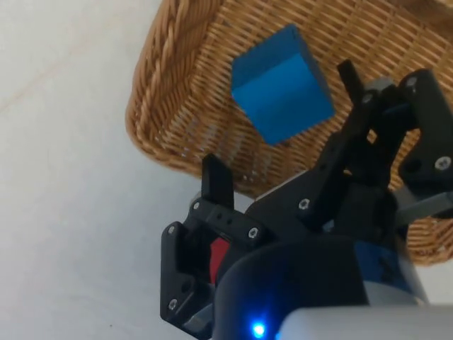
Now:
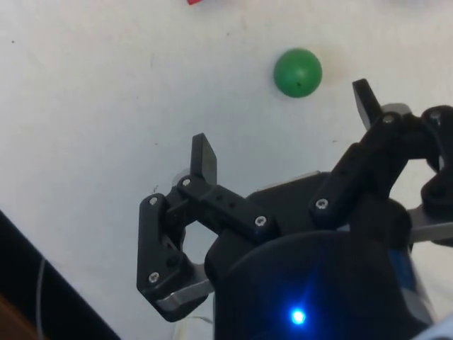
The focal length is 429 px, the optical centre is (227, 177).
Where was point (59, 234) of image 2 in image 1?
out of view
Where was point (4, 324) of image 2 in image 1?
out of view
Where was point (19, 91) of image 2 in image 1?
out of view
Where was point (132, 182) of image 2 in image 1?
out of view
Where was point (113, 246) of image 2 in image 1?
out of view
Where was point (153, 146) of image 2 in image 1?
out of view
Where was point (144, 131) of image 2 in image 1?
out of view
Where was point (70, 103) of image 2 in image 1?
out of view
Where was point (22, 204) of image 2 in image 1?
out of view
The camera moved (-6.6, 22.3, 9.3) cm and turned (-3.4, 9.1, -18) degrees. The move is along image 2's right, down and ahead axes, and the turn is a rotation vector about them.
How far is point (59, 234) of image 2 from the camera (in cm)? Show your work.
Same point in image 1: out of view, so can't triangulate
Depth ≈ 61.8 cm
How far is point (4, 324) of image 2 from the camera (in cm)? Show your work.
Same point in image 1: out of view, so can't triangulate
Depth ≈ 84.9 cm
